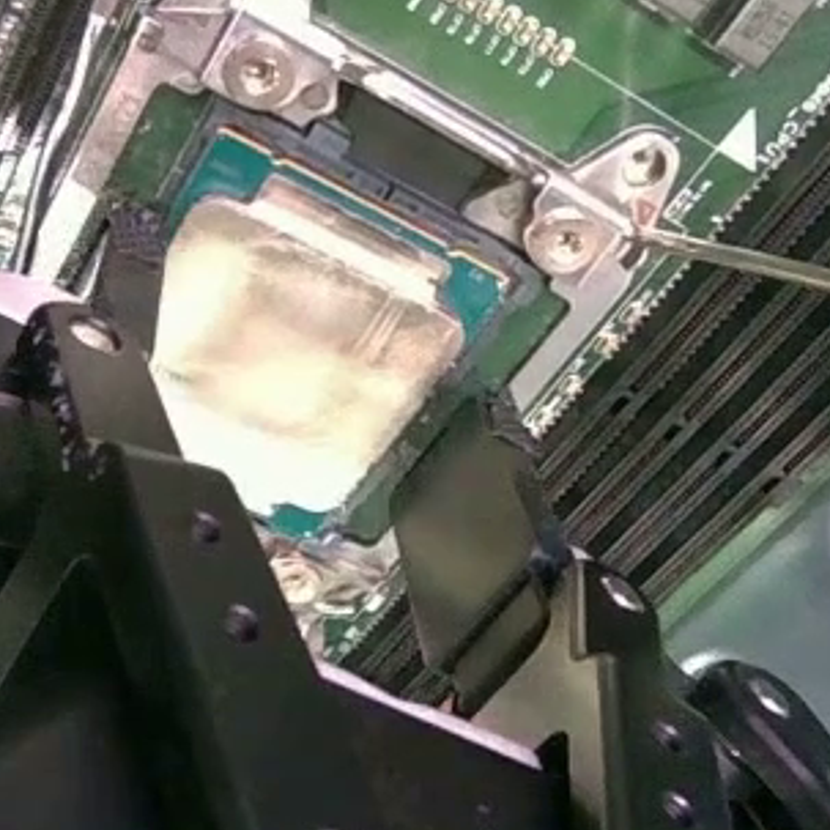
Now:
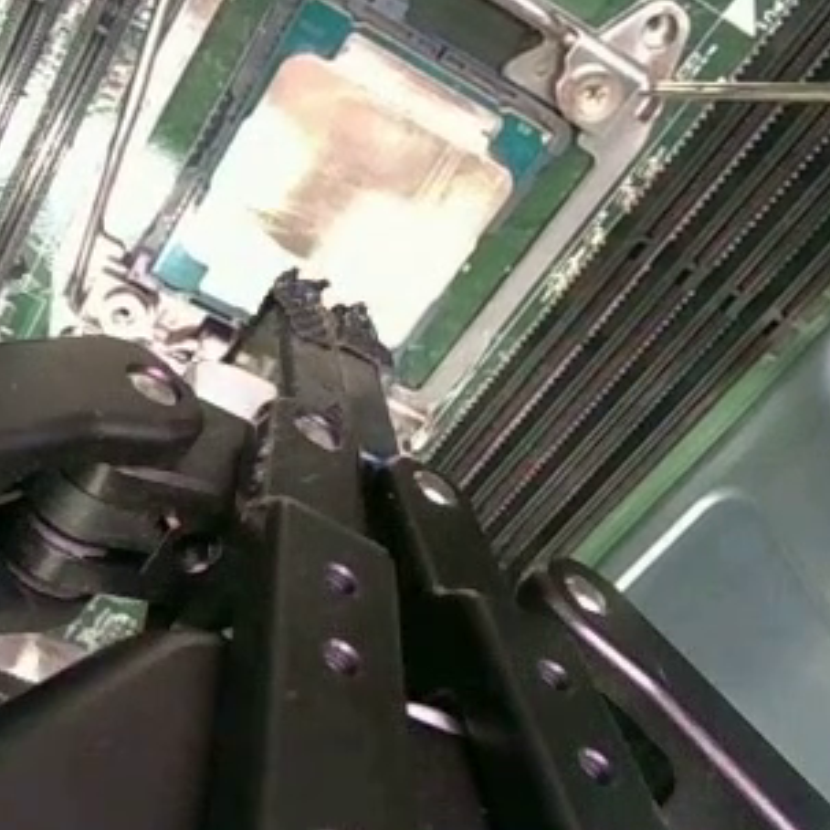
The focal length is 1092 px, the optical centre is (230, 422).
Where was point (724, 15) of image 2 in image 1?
[720, 148]
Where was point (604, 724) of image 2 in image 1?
on the gripper
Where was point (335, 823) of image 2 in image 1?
on the gripper
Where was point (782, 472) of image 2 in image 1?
[782, 643]
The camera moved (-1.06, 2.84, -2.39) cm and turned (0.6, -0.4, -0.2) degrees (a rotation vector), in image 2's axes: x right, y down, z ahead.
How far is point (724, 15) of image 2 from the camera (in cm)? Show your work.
Same point in image 1: (720, 148)
Lens distortion: small
Corrected for the turn = (720, 148) rotated by (-0.6, 0.4, 0.2) degrees = (729, 161)
Shift in y = 161 - 15 = 146 px
Pixels from centre = 161 - 422 = -261 px
Depth = (focal length · move down - pixels from centre · move ahead) / shift = (1092 · 2.84 - (-261) · (-2.39)) / 146 = (3101.28 - 623.79) / 146 = 2477.49 / 146 = 17.0 cm
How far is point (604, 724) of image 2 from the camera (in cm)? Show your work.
Same point in image 1: it moves with the camera, so can't triangulate
Depth by eye ≈ 9.2 cm
